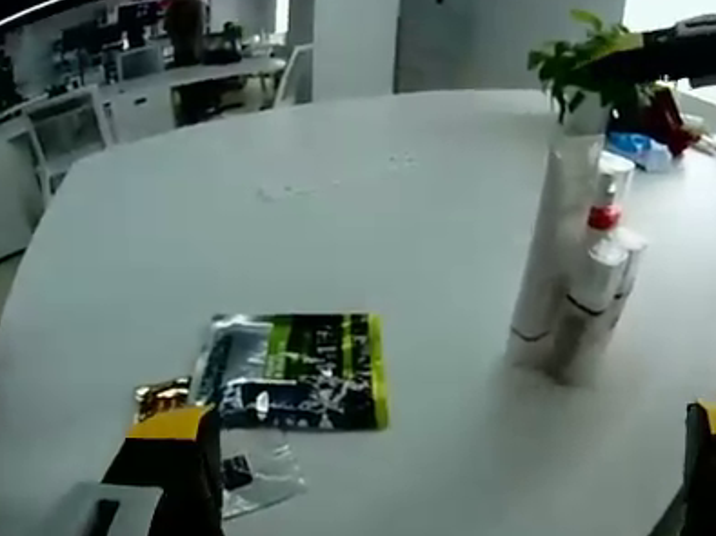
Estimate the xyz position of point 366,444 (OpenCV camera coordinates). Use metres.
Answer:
(0.000, 0.122, 0.248)

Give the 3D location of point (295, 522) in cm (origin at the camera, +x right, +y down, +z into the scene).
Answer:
(-4.9, 15.8, 20.3)

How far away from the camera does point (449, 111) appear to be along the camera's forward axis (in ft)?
3.304

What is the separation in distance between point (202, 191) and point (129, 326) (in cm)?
30.8

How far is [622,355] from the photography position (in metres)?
0.280

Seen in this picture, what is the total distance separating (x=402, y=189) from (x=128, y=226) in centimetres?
43.5

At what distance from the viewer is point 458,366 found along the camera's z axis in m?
0.299

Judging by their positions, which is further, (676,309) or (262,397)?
(676,309)

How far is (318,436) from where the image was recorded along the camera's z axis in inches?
10.05

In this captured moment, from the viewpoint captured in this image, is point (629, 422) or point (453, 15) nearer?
point (629, 422)

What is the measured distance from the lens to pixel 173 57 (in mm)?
3076

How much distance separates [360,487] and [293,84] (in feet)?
6.459

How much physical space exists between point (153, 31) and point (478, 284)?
486.2cm

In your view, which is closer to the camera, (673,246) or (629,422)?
(629,422)

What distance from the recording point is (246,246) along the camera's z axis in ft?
1.503

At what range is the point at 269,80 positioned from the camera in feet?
10.850

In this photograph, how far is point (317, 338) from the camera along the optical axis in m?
0.331

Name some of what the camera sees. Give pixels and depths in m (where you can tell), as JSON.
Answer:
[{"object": "tall white tube", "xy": [547, 235], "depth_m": 0.218}, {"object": "small gold packet", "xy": [155, 395], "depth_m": 0.280}, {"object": "red-collared clear bottle", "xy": [600, 213]}, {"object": "potted plant", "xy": [566, 71], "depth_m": 0.818}]
